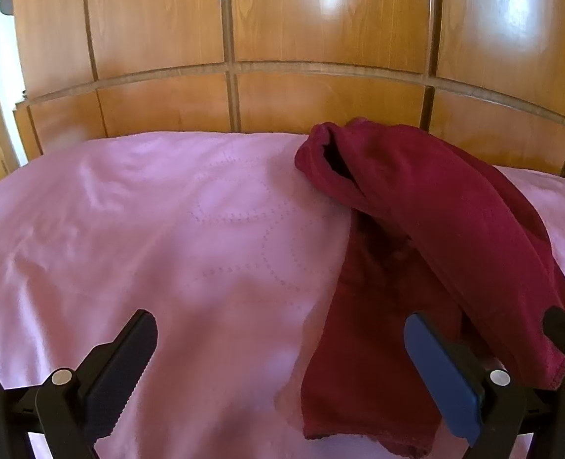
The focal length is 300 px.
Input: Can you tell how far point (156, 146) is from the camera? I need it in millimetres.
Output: 533 millimetres.
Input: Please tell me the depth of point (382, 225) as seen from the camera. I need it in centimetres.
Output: 30.7 centimetres.
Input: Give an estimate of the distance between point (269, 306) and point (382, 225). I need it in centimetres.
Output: 14.4 centimetres.
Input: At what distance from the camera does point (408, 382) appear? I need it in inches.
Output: 6.9 inches.
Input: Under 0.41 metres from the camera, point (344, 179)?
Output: Yes.
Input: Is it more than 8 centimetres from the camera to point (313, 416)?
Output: Yes.
